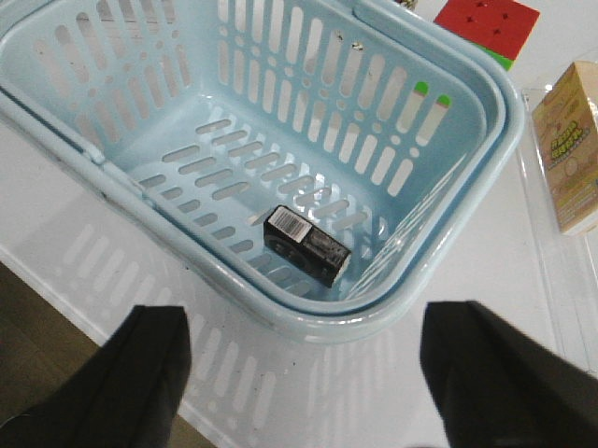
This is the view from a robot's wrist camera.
| farther from camera (the point at (65, 242) vs the point at (23, 338)) | point at (23, 338) |
| farther from camera (the point at (242, 408) vs the point at (573, 75)) | point at (573, 75) |
| farther from camera (the point at (21, 388) vs the point at (506, 258)) | point at (21, 388) |
| the point at (562, 300) depth (from camera) (centimetres) | 43.1 |
| straight-line distance the point at (21, 388) to the point at (562, 300) (centimetres) | 112.7 |
| d(the point at (506, 258), the point at (23, 338)) (centimetres) | 112.0 |
